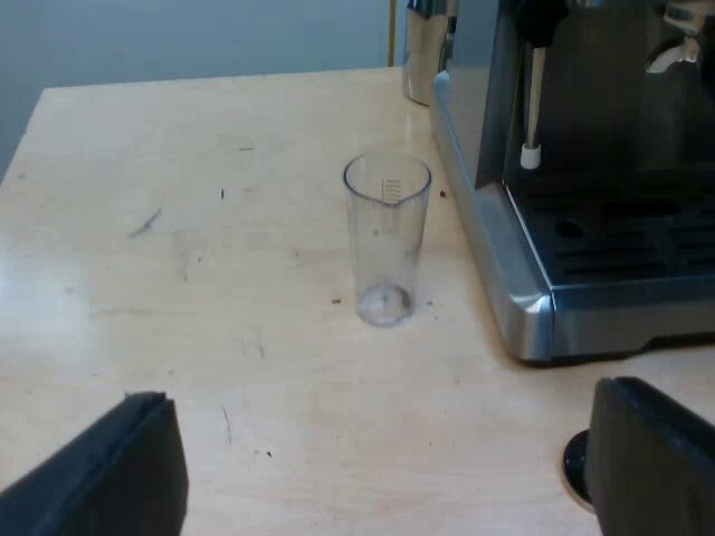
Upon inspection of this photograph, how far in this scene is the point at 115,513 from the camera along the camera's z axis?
0.304ft

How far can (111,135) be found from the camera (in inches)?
25.22

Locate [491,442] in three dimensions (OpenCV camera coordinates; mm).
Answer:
(72, 92, 394)

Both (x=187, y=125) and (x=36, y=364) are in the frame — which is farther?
(x=187, y=125)

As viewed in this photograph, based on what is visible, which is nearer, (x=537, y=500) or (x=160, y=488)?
(x=160, y=488)

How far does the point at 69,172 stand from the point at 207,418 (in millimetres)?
308

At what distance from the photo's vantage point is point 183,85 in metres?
0.71

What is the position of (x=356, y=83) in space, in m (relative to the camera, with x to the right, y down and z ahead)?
(-0.010, -0.212, 0.712)

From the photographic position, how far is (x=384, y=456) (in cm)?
38.8

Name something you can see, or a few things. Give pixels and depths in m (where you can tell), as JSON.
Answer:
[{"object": "steam wand", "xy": [534, 101], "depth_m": 0.425}, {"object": "empty clear measuring glass", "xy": [387, 236]}, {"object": "espresso machine", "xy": [581, 168], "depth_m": 0.475}, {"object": "metal jug", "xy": [425, 51], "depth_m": 0.635}]

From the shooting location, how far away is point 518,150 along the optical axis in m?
0.47

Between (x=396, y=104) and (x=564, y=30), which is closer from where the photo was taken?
(x=564, y=30)

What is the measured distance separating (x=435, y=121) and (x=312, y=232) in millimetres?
168

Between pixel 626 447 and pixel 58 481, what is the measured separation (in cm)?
8.0

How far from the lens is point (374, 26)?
0.86 meters

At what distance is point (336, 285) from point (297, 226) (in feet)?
0.25

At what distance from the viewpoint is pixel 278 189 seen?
578mm

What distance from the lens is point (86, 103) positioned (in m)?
0.69
